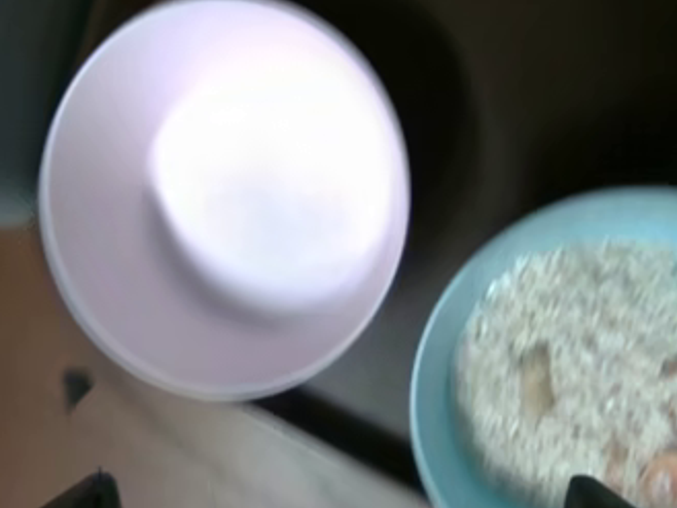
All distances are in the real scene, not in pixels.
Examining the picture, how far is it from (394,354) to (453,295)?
5.7 cm

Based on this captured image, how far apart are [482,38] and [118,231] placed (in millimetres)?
142

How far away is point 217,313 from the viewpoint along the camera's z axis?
24.6 cm

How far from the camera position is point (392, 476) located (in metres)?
0.243

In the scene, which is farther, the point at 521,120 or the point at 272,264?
the point at 272,264

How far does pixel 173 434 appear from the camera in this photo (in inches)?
10.43

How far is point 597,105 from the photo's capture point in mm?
219

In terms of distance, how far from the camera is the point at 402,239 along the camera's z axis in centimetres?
19.4

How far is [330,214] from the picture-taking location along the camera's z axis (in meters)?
0.239

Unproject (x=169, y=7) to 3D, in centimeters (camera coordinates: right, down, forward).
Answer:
(-5.0, -7.3, 20.2)

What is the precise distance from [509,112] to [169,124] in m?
0.116

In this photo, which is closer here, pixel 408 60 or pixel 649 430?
pixel 649 430

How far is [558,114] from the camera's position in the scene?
0.222 metres

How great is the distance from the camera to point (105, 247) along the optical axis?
231mm

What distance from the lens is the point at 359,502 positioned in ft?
0.811

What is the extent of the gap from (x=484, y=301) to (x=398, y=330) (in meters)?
0.040

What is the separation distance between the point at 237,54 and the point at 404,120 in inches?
2.41

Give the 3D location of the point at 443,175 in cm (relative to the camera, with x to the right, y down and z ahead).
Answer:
(3.6, -2.7, 23.3)

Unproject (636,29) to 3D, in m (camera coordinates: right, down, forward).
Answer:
(0.094, -0.071, 0.215)

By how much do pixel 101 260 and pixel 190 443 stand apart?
0.085m

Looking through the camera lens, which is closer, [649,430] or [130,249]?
[649,430]

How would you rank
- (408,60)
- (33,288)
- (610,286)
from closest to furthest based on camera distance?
(610,286) < (408,60) < (33,288)

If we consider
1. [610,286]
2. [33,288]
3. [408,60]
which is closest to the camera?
[610,286]
